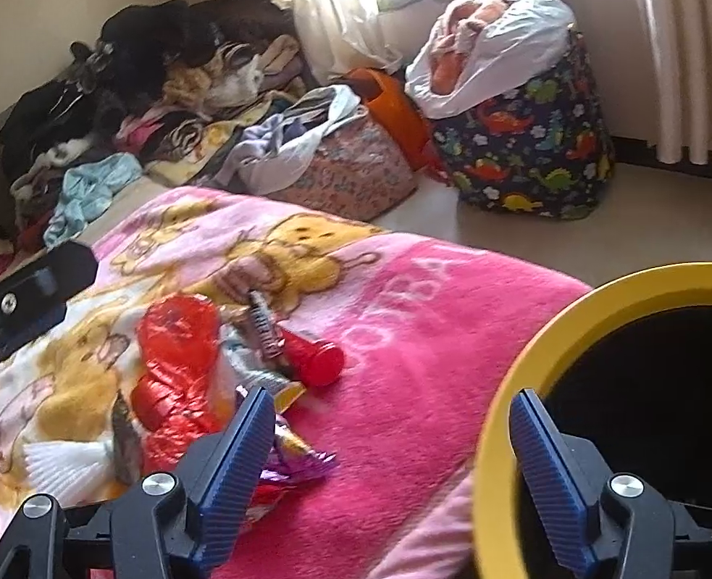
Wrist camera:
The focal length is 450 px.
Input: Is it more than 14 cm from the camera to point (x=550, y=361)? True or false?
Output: true
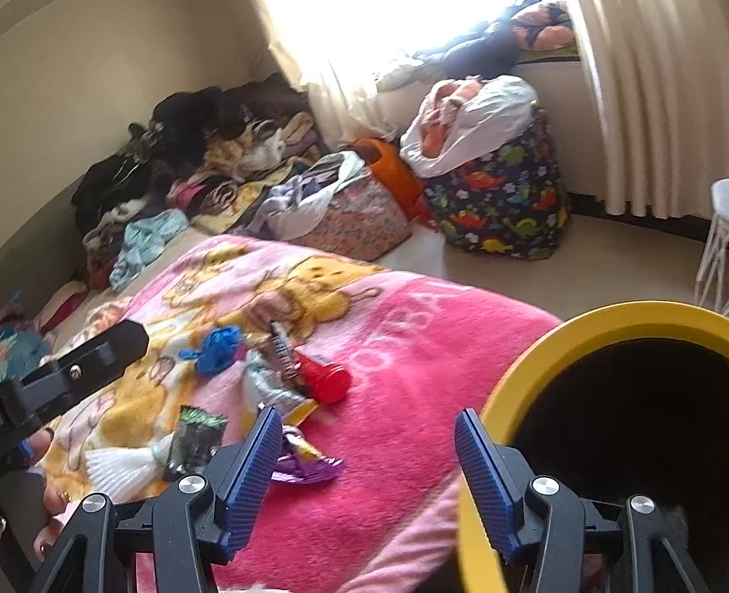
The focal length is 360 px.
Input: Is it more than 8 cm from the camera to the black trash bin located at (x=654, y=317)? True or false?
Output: true
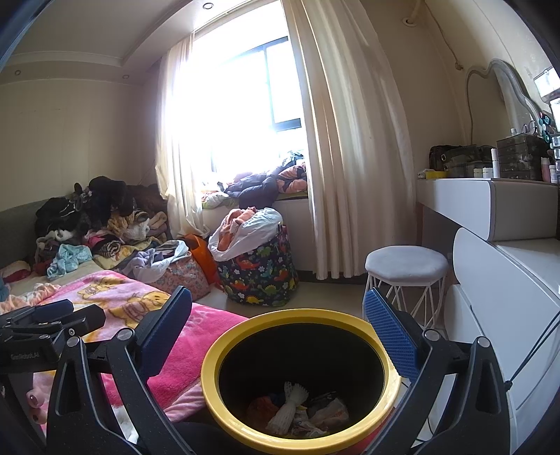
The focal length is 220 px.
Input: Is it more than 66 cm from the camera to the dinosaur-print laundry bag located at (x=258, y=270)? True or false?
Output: true
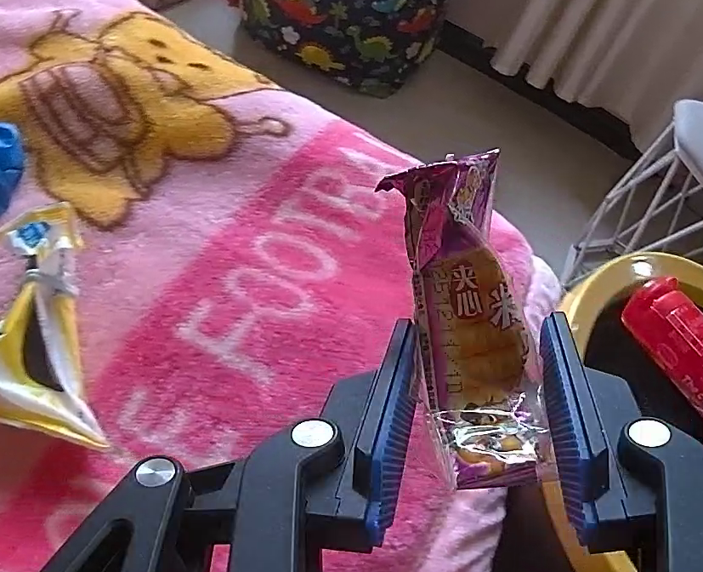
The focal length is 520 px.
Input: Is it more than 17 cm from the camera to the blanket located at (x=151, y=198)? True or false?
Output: true
